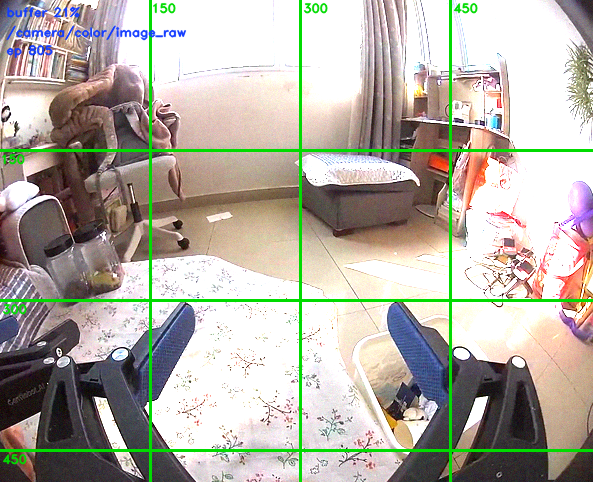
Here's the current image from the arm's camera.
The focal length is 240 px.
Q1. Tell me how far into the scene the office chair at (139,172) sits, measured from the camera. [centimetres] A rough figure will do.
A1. 85

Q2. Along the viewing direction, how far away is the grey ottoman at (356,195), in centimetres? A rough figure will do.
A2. 118

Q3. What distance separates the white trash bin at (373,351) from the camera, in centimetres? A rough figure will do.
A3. 36

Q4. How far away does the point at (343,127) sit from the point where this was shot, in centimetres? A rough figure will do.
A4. 176

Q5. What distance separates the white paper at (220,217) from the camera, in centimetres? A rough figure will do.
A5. 154

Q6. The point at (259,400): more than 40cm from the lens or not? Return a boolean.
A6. False

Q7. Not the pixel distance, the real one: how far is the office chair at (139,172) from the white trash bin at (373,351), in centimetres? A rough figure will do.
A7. 107

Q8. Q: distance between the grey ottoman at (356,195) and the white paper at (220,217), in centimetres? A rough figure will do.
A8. 90

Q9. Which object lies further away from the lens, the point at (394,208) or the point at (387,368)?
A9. point at (394,208)

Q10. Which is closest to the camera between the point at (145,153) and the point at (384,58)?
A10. point at (145,153)

